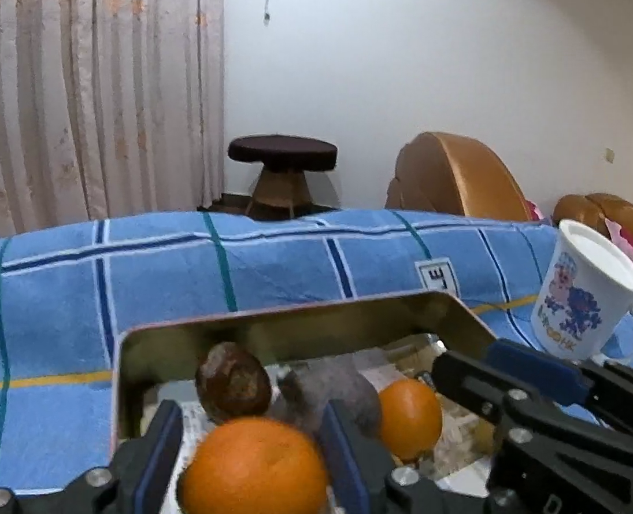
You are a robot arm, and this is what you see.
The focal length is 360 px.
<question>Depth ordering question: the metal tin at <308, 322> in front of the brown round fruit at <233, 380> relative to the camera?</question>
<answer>nope</answer>
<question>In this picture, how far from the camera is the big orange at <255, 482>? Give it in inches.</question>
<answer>2.7 in</answer>
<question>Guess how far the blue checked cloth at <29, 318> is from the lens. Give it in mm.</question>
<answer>163 mm</answer>
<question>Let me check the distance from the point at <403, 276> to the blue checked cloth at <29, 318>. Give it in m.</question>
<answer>0.255 m</answer>
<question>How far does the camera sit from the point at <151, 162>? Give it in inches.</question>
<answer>61.9 in</answer>
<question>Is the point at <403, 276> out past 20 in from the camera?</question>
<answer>nope</answer>
